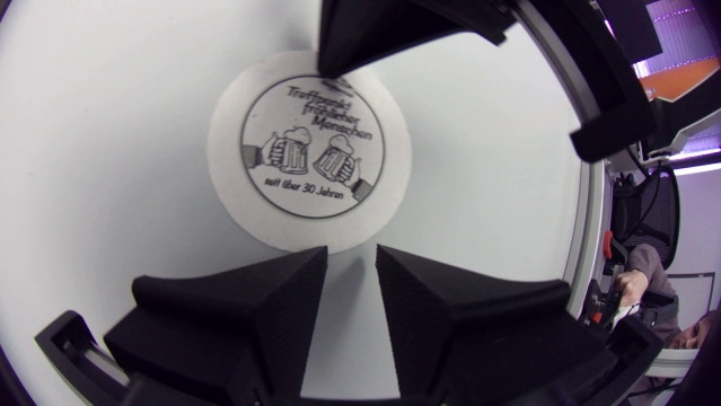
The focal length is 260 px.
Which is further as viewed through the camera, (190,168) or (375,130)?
(375,130)

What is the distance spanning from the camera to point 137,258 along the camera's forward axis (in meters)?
0.081

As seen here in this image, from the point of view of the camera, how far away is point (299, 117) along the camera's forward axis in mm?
113

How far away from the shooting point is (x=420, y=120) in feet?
0.461

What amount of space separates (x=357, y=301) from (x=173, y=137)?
11.8 cm

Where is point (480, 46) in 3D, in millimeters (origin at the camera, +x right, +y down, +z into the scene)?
(104, -130, 171)

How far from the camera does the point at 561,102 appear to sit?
240mm

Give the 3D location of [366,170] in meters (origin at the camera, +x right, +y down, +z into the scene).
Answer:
(0.003, -0.016, 0.125)

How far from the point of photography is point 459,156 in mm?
152

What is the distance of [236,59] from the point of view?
10.0cm

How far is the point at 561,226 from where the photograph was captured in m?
0.218

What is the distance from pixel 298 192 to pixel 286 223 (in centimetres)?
1.5

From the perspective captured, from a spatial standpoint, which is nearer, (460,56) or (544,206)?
(460,56)

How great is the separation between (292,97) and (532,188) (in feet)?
0.667

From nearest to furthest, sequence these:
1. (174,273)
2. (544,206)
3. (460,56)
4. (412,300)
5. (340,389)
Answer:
(412,300) < (174,273) < (340,389) < (460,56) < (544,206)

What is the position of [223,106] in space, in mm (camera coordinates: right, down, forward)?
(-62, -43, 99)

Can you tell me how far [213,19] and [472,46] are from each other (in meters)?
0.188

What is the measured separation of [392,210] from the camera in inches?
5.16

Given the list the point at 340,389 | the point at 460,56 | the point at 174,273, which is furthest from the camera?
the point at 460,56

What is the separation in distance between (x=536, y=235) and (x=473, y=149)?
11.3 cm

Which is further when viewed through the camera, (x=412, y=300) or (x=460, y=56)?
(x=460, y=56)

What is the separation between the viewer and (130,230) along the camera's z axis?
0.264 feet

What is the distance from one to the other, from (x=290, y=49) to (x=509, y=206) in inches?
7.19
